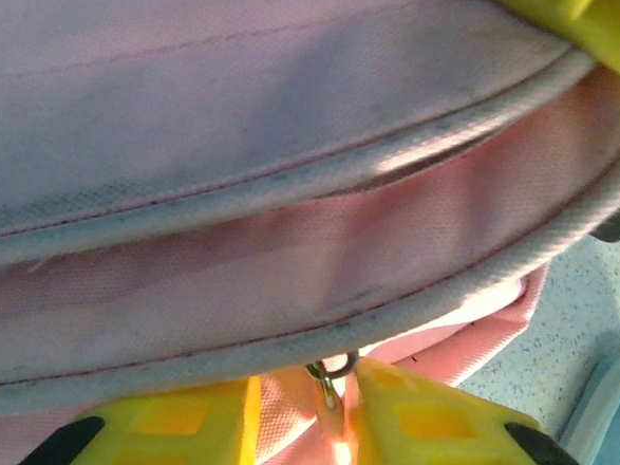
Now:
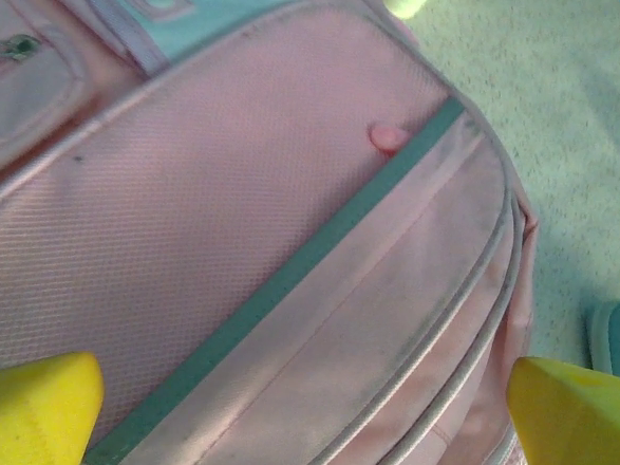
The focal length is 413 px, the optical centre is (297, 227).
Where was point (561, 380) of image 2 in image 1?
on the gripper
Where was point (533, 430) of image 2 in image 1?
on the gripper
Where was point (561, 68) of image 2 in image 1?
out of view
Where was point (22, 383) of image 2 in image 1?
on the gripper
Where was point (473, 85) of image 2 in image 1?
hidden
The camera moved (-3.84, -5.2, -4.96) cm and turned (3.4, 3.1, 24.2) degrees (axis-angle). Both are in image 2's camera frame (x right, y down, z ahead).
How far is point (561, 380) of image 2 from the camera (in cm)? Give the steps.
In image 1: it moves with the camera, so can't triangulate
Depth ≈ 7.6 cm
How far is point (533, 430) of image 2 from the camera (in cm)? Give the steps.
In image 1: it moves with the camera, so can't triangulate
Depth ≈ 8.4 cm
